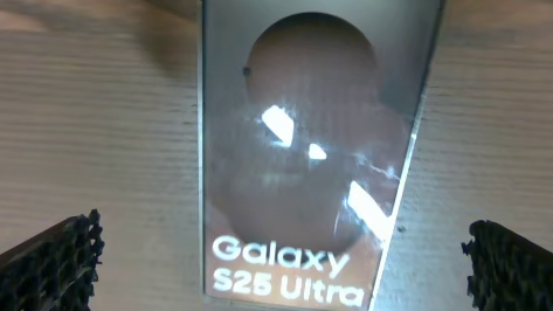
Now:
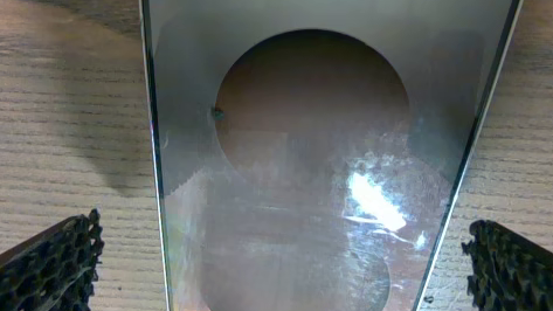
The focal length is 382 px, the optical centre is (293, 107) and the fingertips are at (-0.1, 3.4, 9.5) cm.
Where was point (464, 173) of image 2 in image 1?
[420, 120]
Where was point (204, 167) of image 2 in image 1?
[235, 116]
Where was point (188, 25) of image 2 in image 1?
[230, 11]
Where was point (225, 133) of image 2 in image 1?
[251, 87]
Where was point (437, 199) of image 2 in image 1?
[401, 138]
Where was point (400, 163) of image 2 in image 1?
[373, 109]
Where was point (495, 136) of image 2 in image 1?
[443, 94]
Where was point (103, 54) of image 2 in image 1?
[168, 32]
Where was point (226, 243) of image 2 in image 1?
[247, 174]
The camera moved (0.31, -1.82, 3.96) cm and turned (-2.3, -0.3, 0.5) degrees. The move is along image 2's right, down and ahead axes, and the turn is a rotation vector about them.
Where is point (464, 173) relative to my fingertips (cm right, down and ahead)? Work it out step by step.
Same point in image 1: (420, 120)
Lens distortion: small
Without the rotation = (420, 120) rotated by (2.3, 0.3, -0.5) degrees = (422, 104)
Disparity in y = 104 - 173 = -69 px
Pixels from centre = 104 - 107 = -3 px
Depth = (focal length * move down - pixels from centre * move ahead) / disparity = (382 * (-1.82) - (-3) * 3.96) / (-69) = (-695.24 - (-11.88)) / (-69) = -683.36 / (-69) = 9.9 cm
Right of the camera = (x - centre x) * depth / focal length = (464 - 293) * 9.9 / 382 = 4.4 cm
Down from the camera = (y - centre y) * depth / focal length = (173 - 107) * 9.9 / 382 = 1.7 cm
Offset = (right, down, depth) - fingertips = (4.4, 1.7, 9.9) - (-0.1, 3.4, 9.5) = (4.5, -1.7, 0.4) cm
Between the fingers? maybe
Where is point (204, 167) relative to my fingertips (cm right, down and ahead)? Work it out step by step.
Same point in image 1: (235, 116)
Lens distortion: small
Without the rotation = (235, 116) rotated by (2.3, 0.3, -0.5) degrees = (237, 101)
Disparity in y = 101 - 167 = -66 px
Pixels from centre = 101 - 107 = -6 px
Depth = (focal length * move down - pixels from centre * move ahead) / disparity = (382 * (-1.82) - (-6) * 3.96) / (-66) = (-695.24 - (-23.76)) / (-66) = -671.48 / (-66) = 10.2 cm
Right of the camera = (x - centre x) * depth / focal length = (204 - 293) * 10.2 / 382 = -2.4 cm
Down from the camera = (y - centre y) * depth / focal length = (167 - 107) * 10.2 / 382 = 1.6 cm
Offset = (right, down, depth) - fingertips = (-2.4, 1.6, 10.2) - (-0.1, 3.4, 9.5) = (-2.3, -1.8, 0.7) cm
Between the fingers? maybe
